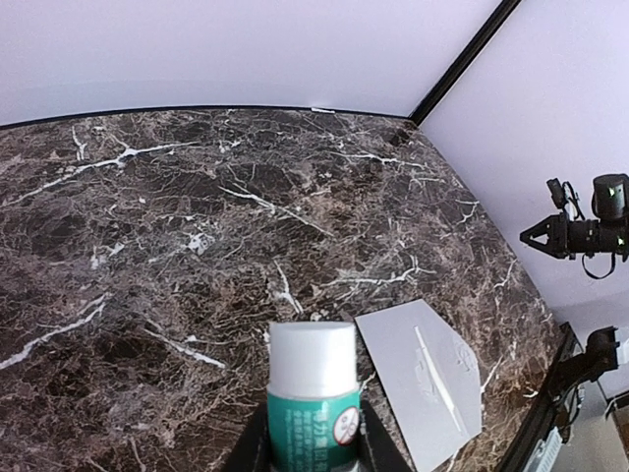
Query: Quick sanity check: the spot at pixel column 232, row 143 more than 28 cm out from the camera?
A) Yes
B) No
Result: A)
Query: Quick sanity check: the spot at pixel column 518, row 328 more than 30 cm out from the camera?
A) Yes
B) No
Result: A)
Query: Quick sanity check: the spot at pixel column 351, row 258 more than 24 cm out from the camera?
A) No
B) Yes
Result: B)
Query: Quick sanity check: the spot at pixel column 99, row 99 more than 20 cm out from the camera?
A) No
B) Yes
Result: B)
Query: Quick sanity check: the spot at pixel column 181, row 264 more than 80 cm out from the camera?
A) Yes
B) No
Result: B)
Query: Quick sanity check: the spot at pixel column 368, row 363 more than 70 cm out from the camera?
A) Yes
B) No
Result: B)
